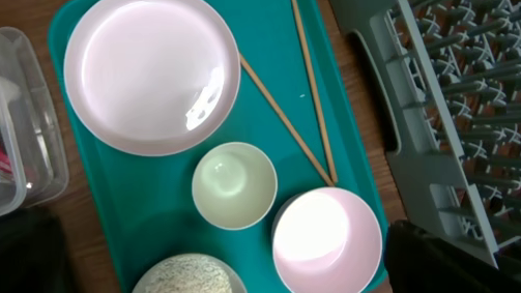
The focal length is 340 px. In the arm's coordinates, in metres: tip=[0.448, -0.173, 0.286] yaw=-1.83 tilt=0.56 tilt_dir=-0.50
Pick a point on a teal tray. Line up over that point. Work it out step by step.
Teal tray: at (156, 228)
Spot straight below the gripper: (185, 165)
Offset right in the picture ≈ -0.030 m
Offset up in the picture ≈ -0.068 m
Picture right, in the arm's axes = (cos(yaw), sin(yaw)) = (cos(-1.83), sin(-1.83)) = (-0.256, -0.967)
Picture up, in the arm's axes = (-sin(yaw), cos(yaw)) = (0.967, -0.256)
Move = offset right × picture right + offset up × picture up = -0.030 × (-0.256, -0.967) + (-0.068) × (0.967, -0.256) = (-0.058, 0.046) m
Goal = tip + move = (0.448, -0.173) + (-0.058, 0.046) = (0.390, -0.127) m
Distance to move = √((-0.058)² + 0.046²) = 0.074 m
Lined up before the move (within 0.02 m)? 0.074 ≥ 0.02, so no
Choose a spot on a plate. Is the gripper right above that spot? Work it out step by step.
Plate: at (152, 69)
Spot straight below the gripper: (185, 165)
Offset right in the picture ≈ -0.038 m
Offset up in the picture ≈ 0.106 m
Picture right, in the arm's axes = (cos(yaw), sin(yaw)) = (cos(-1.83), sin(-1.83)) = (-0.256, -0.967)
Picture up, in the arm's axes = (-sin(yaw), cos(yaw)) = (0.967, -0.256)
Move = offset right × picture right + offset up × picture up = -0.038 × (-0.256, -0.967) + 0.106 × (0.967, -0.256) = (0.112, 0.010) m
Goal = tip + move = (0.448, -0.173) + (0.112, 0.010) = (0.560, -0.163) m
Distance to move = √(0.112² + 0.010²) = 0.112 m
Lined up (within 0.02 m)? 0.112 ≥ 0.02, so no
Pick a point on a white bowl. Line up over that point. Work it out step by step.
White bowl: at (235, 179)
Spot straight below the gripper: (185, 165)
Offset right in the picture ≈ 0.056 m
Offset up in the picture ≈ -0.015 m
Picture right, in the arm's axes = (cos(yaw), sin(yaw)) = (cos(-1.83), sin(-1.83)) = (-0.256, -0.967)
Picture up, in the arm's axes = (-sin(yaw), cos(yaw)) = (0.967, -0.256)
Move = offset right × picture right + offset up × picture up = 0.056 × (-0.256, -0.967) + (-0.015) × (0.967, -0.256) = (-0.029, -0.050) m
Goal = tip + move = (0.448, -0.173) + (-0.029, -0.050) = (0.419, -0.223) m
Distance to move = √((-0.029)² + (-0.050)²) = 0.058 m
Lined up before the move (within 0.02 m)? 0.058 ≥ 0.02, so no
